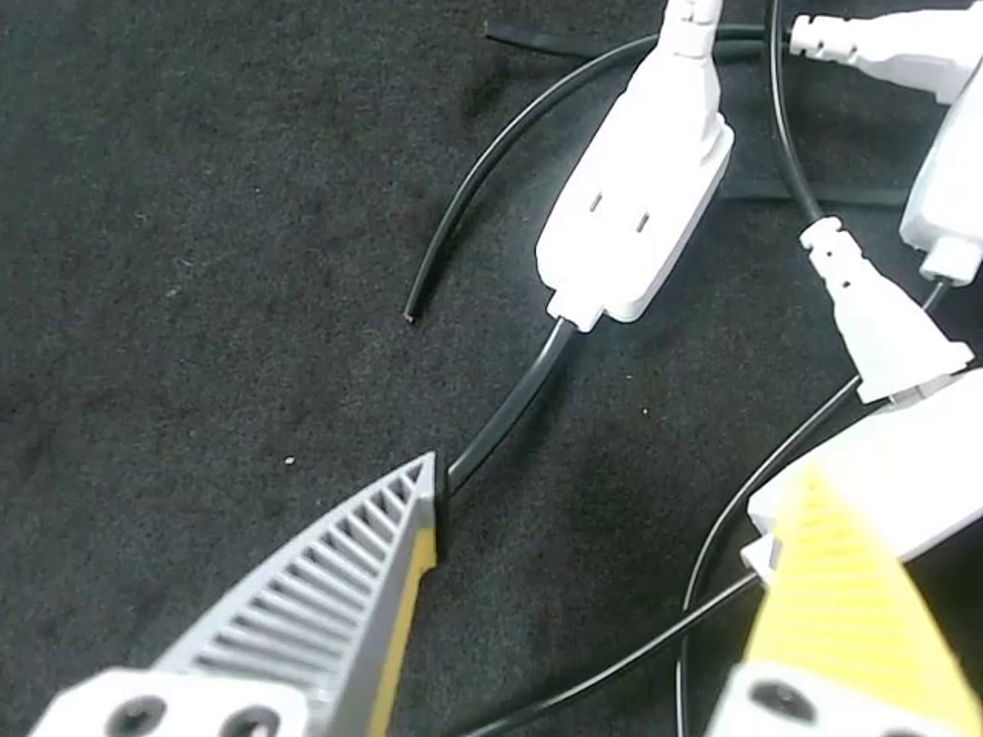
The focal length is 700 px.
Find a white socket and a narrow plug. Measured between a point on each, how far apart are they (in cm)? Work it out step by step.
White socket: pixel (639, 185), depth ≈ 16.0 cm
Narrow plug: pixel (883, 323), depth ≈ 14.2 cm
Difference across the image ≈ 5.5 cm
Depth difference = 16.0 - 14.2 = 1.8 cm
Distance = √(difference across the image² + depth difference²) = √(5.5² + 1.8²) = 5.8 cm
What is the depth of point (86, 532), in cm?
18.6
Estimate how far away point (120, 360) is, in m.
0.198
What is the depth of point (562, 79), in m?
0.196
